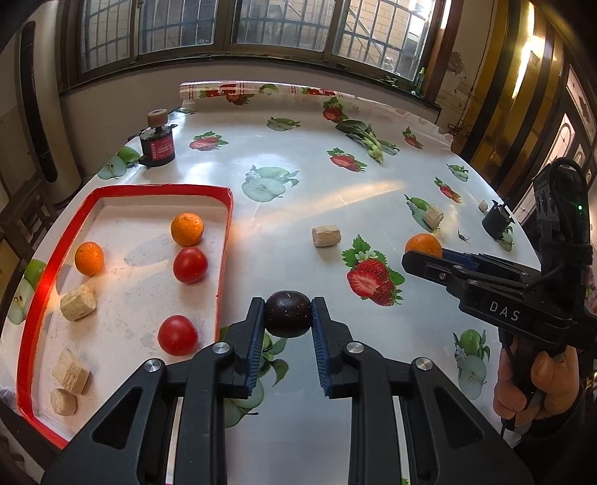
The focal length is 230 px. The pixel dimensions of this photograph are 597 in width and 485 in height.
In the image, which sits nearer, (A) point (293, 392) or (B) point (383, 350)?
(A) point (293, 392)

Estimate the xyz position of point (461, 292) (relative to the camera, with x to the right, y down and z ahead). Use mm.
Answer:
(108, 29, 109)

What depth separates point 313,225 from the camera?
0.280m

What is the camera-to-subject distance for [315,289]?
0.729 feet

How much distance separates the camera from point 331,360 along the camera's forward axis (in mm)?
70

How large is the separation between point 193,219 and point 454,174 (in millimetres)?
678

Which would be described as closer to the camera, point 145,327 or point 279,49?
point 145,327

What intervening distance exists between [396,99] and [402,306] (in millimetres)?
1378

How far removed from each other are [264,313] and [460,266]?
0.444 feet

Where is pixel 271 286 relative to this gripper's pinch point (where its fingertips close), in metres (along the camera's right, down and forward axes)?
(-0.014, 0.005, 0.088)

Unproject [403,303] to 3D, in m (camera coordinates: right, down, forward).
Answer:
(0.127, 0.065, 0.223)

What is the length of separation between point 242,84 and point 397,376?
591 millimetres

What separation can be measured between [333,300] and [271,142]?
0.329 meters

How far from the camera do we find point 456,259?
163 millimetres

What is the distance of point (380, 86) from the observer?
1.029 meters

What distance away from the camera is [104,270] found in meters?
0.189

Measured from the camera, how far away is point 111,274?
0.188 m

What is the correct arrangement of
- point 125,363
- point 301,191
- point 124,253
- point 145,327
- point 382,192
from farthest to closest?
point 382,192, point 301,191, point 124,253, point 145,327, point 125,363

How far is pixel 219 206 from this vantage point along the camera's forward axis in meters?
0.271

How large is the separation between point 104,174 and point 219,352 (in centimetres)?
36.7

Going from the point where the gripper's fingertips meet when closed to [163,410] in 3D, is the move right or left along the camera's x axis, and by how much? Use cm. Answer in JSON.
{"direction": "left", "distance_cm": 3.8}

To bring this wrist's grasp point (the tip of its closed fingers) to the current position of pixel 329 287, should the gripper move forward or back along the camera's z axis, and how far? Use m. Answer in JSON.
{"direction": "forward", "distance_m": 0.095}

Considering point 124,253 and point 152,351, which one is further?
point 124,253

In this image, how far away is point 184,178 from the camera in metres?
0.311

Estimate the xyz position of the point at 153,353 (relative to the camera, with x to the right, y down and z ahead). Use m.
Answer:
(-0.111, 0.090, 0.152)

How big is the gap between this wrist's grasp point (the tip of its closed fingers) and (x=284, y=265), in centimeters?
10.7

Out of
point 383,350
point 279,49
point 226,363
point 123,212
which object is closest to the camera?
point 226,363
